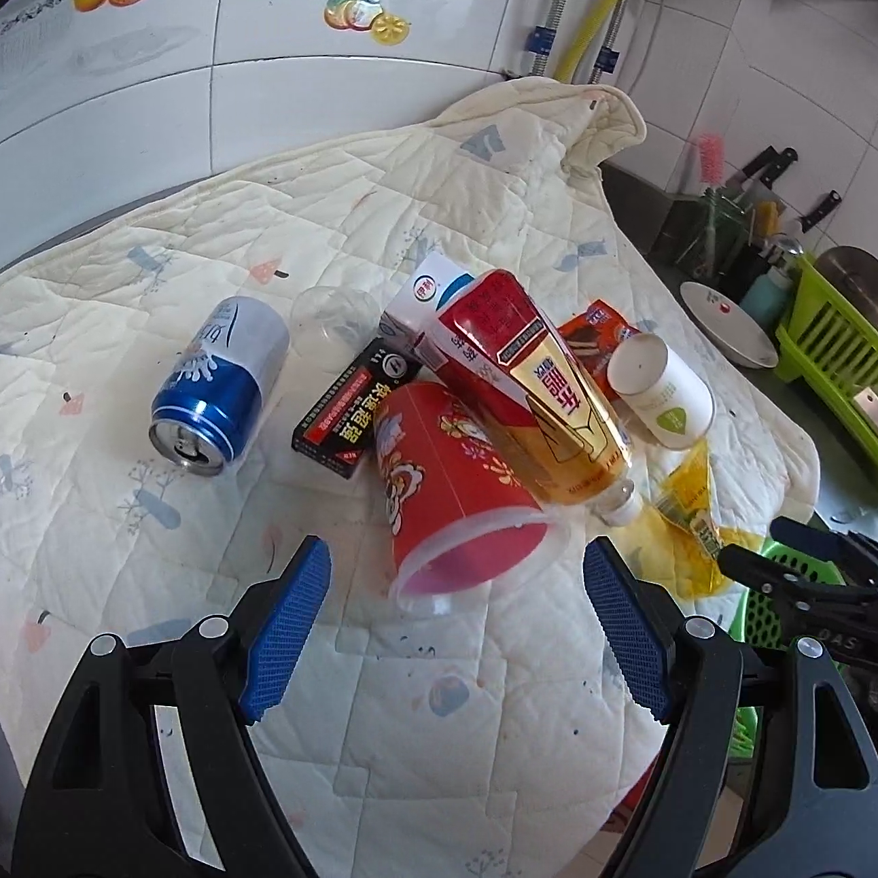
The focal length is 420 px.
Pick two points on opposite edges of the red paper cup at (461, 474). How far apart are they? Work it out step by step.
True size: about 11.1 cm
Endpoints: (452, 394), (475, 586)
Size in pixels = sqrt((475 - 452)^2 + (586 - 394)^2) = 193 px
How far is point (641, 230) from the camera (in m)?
0.62
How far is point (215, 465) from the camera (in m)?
0.22
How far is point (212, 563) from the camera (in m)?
0.20
